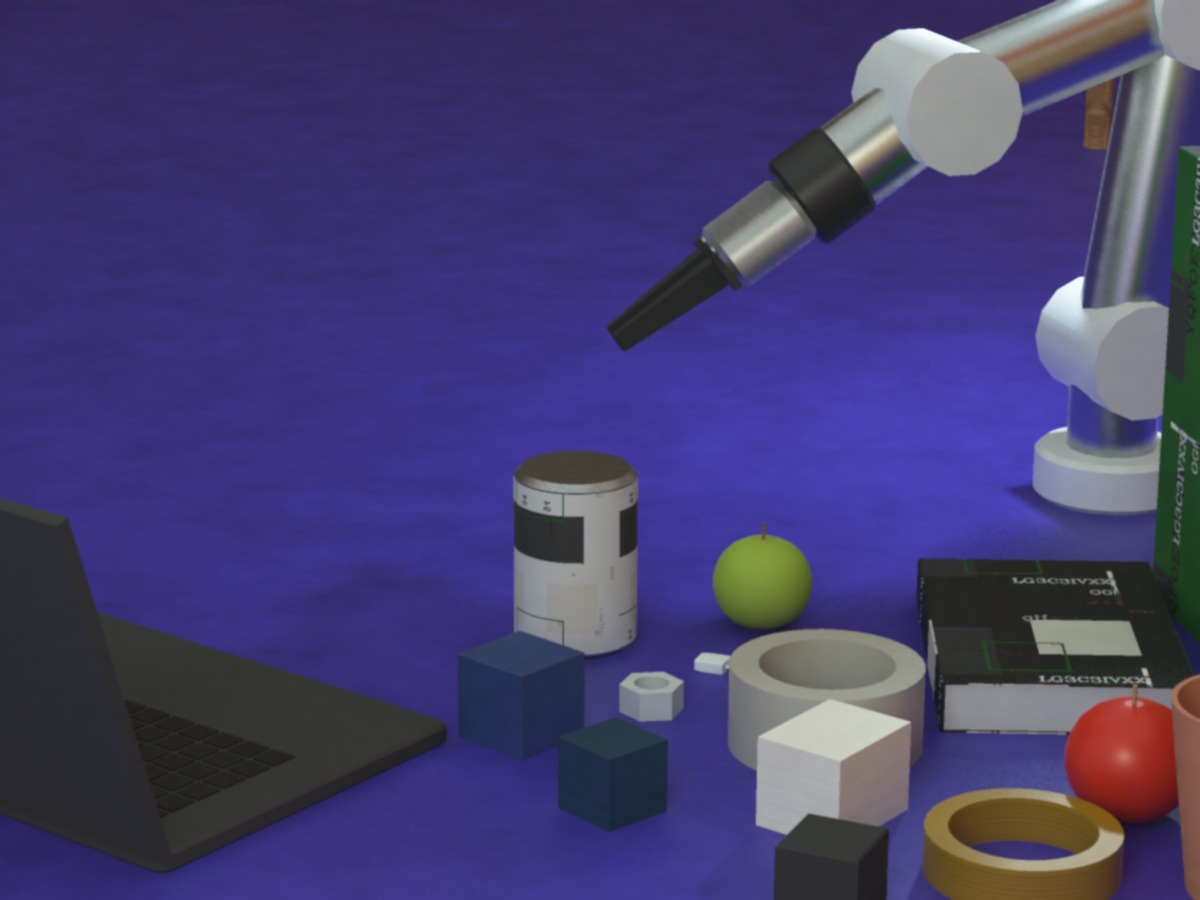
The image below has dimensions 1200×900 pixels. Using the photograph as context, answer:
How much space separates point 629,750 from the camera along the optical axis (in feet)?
5.324

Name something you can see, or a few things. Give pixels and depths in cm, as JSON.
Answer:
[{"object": "book", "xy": [1042, 641], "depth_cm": 180.7}]

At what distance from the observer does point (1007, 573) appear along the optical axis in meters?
1.918

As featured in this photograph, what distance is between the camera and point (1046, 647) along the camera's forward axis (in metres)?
1.798

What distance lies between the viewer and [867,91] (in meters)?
2.004

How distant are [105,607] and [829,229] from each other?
20.22 inches

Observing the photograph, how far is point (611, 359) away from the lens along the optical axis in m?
2.482

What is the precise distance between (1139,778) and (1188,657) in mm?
277

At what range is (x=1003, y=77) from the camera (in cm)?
196.2

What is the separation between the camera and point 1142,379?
2.096 m

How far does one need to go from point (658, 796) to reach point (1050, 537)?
52.3cm

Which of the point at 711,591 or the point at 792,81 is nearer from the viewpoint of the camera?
the point at 711,591

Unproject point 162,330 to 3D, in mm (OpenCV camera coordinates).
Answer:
(-359, -98, 2559)

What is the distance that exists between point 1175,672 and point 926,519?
0.370 meters

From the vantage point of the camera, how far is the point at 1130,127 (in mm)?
2073

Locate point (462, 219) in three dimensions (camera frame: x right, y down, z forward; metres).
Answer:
(-0.130, -0.217, 2.939)

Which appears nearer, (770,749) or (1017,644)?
(770,749)

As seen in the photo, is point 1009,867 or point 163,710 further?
point 163,710
